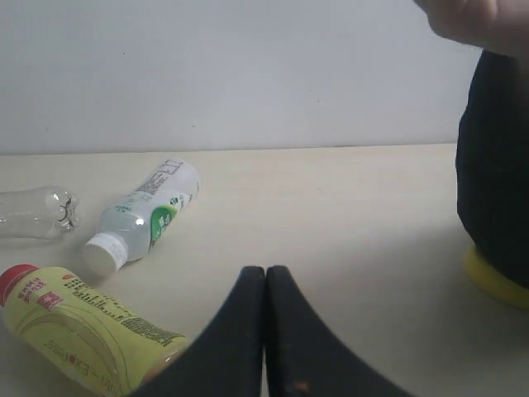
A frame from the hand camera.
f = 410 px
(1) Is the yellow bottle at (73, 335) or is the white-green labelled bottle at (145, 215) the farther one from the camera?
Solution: the white-green labelled bottle
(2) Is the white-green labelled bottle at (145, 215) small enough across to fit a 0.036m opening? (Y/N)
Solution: N
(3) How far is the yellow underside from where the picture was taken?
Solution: 0.38m
